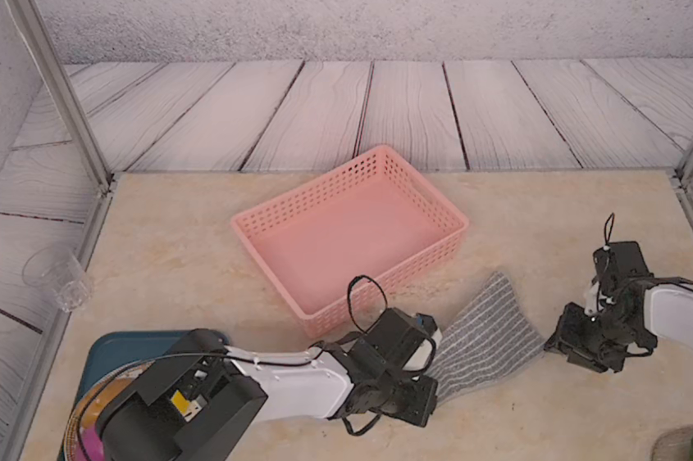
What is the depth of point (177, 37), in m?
1.05
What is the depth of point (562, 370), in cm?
95.3
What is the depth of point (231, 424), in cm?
48.9
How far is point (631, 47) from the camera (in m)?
1.06
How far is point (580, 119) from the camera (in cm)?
117.8
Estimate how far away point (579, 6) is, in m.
1.00
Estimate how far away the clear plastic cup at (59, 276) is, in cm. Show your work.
Endpoints: (29, 254), (89, 299)
True span ≈ 11.9 cm
Span in the image = √((89 − 29)² + (299 − 254)²) = 75 px
Focal length ≈ 620 px
Depth = focal length × true span ÷ span in the image = 620 × 11.9 ÷ 75 = 98.4 cm
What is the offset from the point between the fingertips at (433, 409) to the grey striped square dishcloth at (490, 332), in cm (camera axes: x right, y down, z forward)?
8.7, -11.0, 1.6
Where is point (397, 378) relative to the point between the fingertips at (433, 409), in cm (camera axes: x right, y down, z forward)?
-6.0, -7.3, -10.9
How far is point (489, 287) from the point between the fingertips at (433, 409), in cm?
20.8
